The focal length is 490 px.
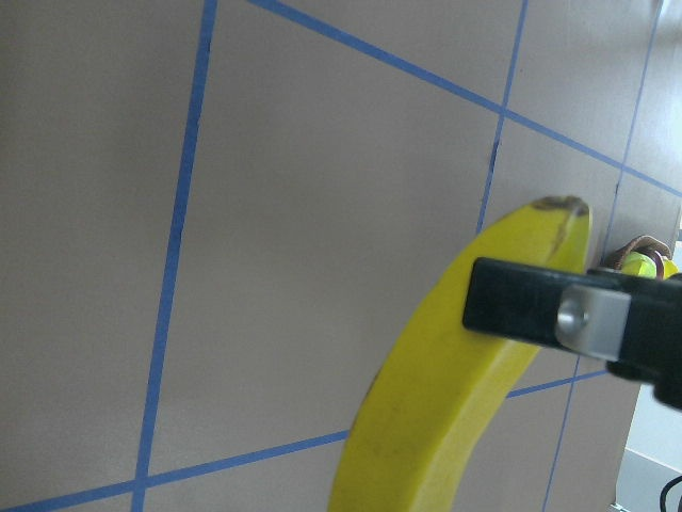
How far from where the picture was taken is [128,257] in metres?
0.360

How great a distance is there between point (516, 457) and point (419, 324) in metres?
0.792

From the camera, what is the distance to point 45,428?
0.346 metres

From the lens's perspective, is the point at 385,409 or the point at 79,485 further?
the point at 79,485

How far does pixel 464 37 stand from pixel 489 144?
0.132 metres

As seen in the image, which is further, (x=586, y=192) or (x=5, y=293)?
(x=586, y=192)

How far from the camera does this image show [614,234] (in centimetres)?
91.2

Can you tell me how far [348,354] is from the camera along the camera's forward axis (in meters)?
0.527

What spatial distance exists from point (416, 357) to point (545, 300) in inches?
1.69

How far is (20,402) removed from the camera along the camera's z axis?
0.333 meters

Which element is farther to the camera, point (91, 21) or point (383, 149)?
point (383, 149)

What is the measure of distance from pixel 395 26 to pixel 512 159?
0.859 ft

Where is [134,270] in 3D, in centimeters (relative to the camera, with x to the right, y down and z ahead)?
(-15.2, 0.9, 36.5)

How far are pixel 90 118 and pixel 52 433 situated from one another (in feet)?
0.726

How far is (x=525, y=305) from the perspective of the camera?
0.134m

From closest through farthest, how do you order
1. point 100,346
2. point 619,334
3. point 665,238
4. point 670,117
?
point 619,334 → point 100,346 → point 670,117 → point 665,238

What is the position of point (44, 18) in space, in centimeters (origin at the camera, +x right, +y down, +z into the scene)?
(-18.1, -14.6, 30.0)

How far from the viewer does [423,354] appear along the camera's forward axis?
6.00 inches

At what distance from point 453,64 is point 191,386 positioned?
0.426 m

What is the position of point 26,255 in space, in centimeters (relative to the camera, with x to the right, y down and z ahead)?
(-20.4, -0.2, 31.9)

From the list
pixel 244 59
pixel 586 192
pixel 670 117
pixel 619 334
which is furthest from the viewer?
pixel 670 117

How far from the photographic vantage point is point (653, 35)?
85.0cm

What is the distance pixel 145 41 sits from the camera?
13.35 inches
